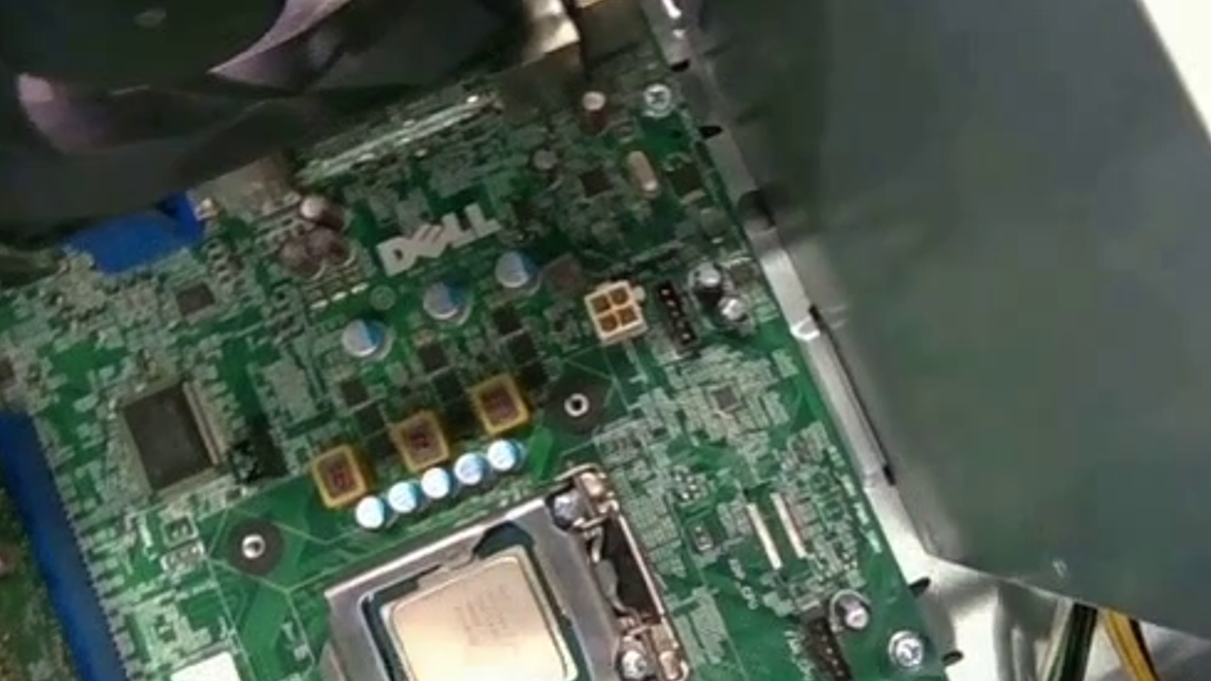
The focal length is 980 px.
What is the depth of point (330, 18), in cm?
16.1
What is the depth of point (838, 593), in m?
0.21
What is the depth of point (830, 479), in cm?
21.4
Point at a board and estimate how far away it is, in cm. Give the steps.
Location: (278, 350)
Opposite edges: (116, 640), (798, 348)
Span in the image = sqrt((798 - 116)^2 + (640 - 348)^2) = 742 px
True span ≈ 15.9 cm
Distance from the camera = focal length * true span / span in the image = 980 * 15.9 / 742 = 21.0 cm
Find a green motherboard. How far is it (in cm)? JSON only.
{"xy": [439, 479], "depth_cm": 20.4}
